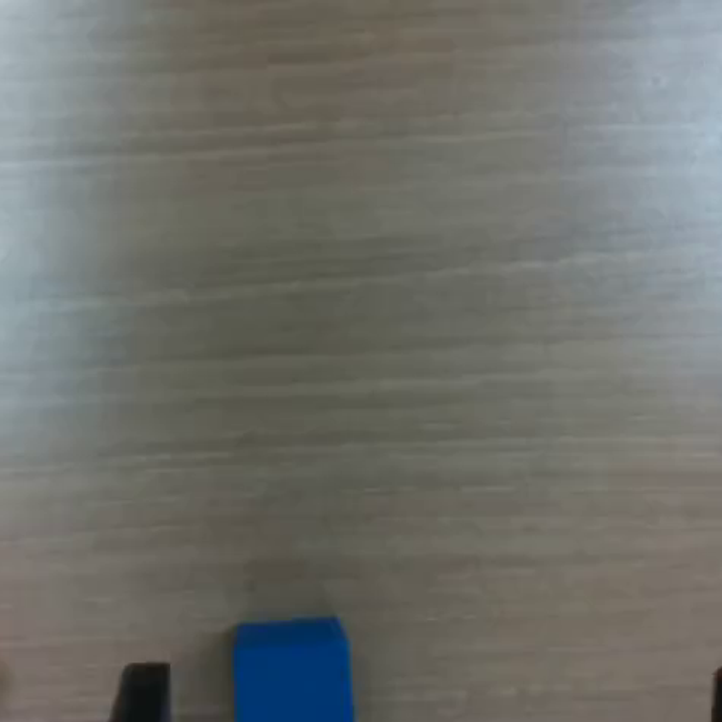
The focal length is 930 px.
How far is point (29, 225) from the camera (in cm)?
24.1
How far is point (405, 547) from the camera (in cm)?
23.2
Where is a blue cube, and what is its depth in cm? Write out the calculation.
Location: (292, 665)
Edges: (234, 674), (350, 674)
Apparent size = 350 - 234 = 116 px
Physical size ~ 2.5 cm
Depth = focal length * physical size / apparent size = 930 * 2.5 / 116 = 20.0 cm
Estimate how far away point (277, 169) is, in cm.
24.0
